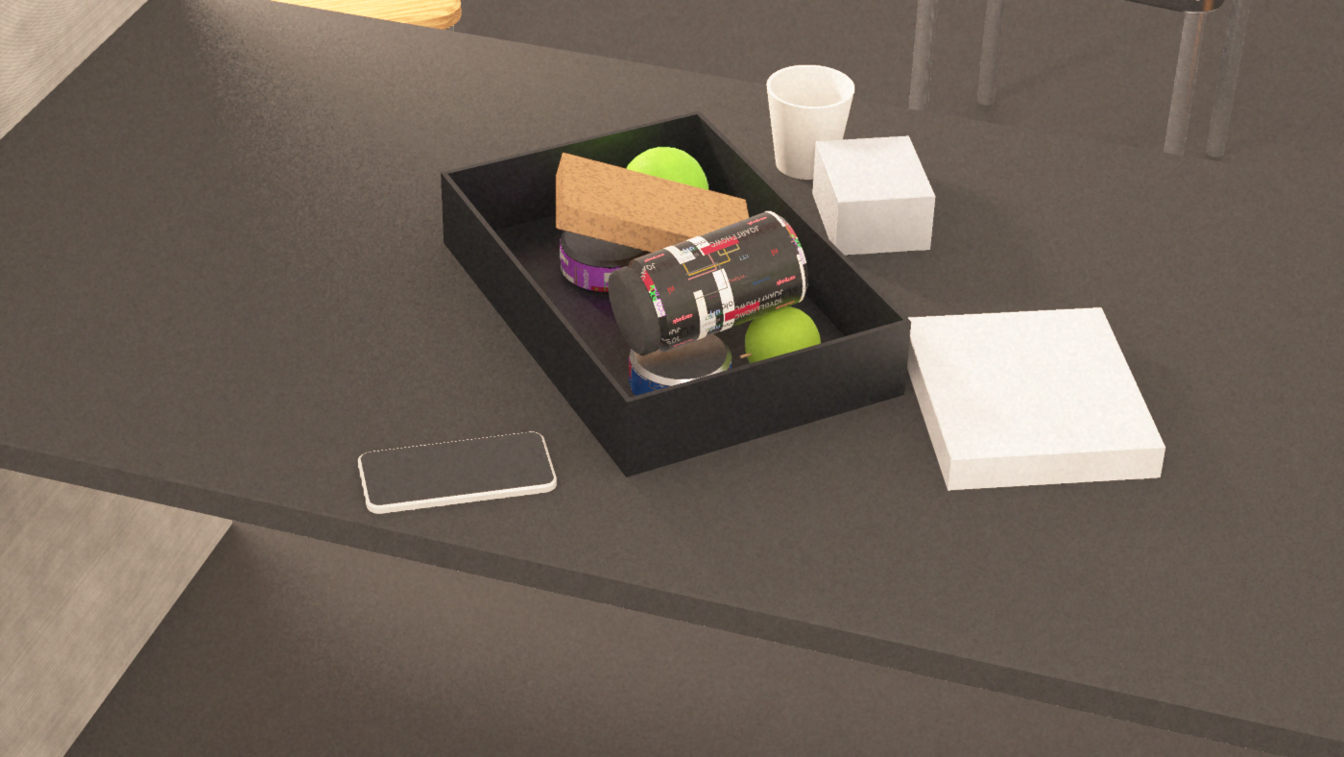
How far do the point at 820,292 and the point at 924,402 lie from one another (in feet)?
0.554

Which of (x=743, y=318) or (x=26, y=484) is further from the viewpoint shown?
(x=26, y=484)

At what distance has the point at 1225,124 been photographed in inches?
151.03

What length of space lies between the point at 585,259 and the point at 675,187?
10.3cm

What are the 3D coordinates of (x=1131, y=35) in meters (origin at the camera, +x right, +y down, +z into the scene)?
(0.786, -0.587, 4.194)

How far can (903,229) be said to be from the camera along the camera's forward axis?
2221 mm

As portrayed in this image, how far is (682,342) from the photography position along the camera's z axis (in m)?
1.990

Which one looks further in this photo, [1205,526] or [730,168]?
[730,168]

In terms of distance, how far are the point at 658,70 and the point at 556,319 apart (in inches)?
22.03

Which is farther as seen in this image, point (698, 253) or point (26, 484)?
point (26, 484)

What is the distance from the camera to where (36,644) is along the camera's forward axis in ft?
8.672

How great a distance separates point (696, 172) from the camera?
7.222 ft

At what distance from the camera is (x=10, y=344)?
209.2 cm

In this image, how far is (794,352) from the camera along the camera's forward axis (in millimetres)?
1976

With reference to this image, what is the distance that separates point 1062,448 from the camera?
1.951 m

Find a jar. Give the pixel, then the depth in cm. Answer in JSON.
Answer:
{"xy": [708, 283], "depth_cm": 197.3}

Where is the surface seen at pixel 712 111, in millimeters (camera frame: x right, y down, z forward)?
(41, -265, 2435)

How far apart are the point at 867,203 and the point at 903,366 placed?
218 millimetres
